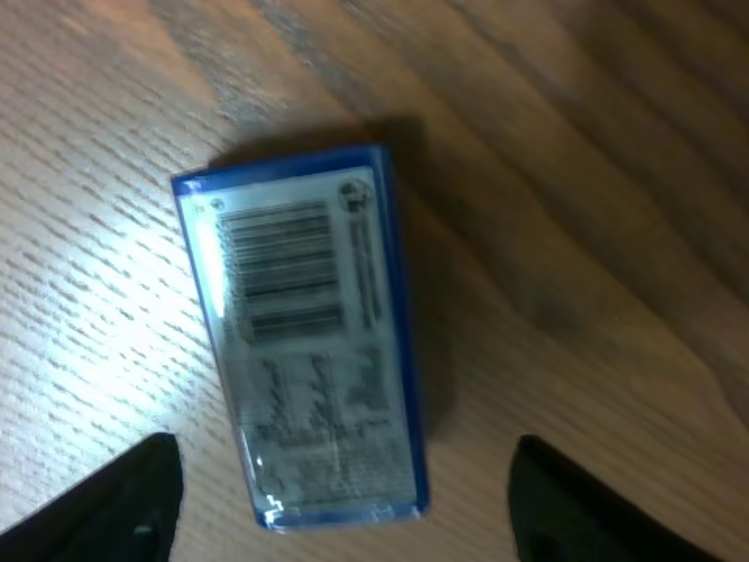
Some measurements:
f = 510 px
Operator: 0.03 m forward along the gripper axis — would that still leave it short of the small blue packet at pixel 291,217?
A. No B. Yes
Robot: A.
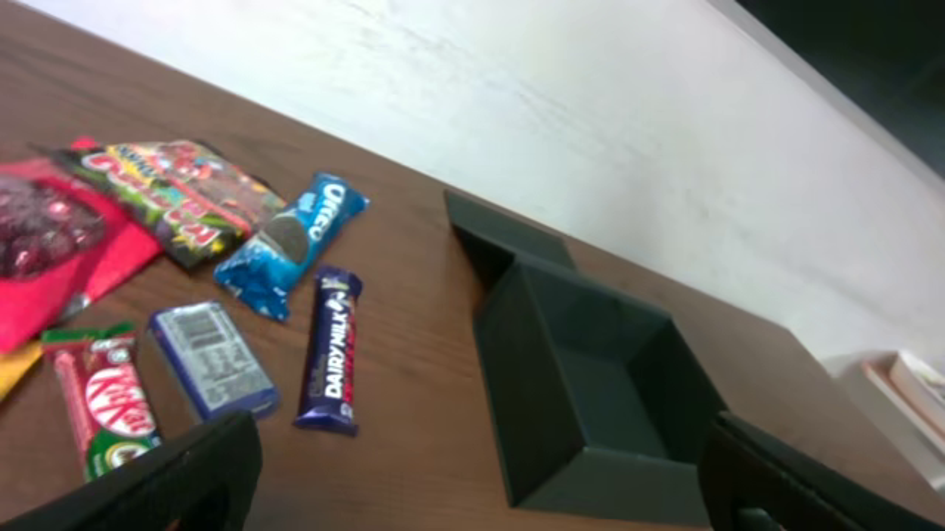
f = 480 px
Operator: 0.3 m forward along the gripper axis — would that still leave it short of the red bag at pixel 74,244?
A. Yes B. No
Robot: B.
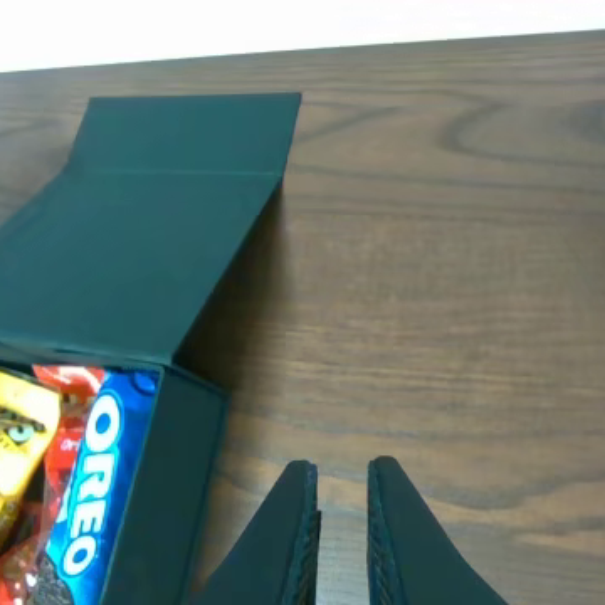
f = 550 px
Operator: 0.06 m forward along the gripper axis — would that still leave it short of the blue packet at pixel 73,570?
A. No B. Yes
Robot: B.
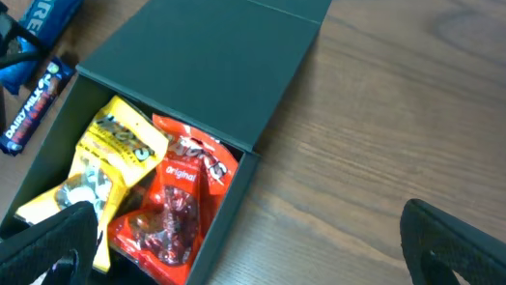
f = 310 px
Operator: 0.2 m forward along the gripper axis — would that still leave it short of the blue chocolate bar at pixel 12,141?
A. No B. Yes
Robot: B.
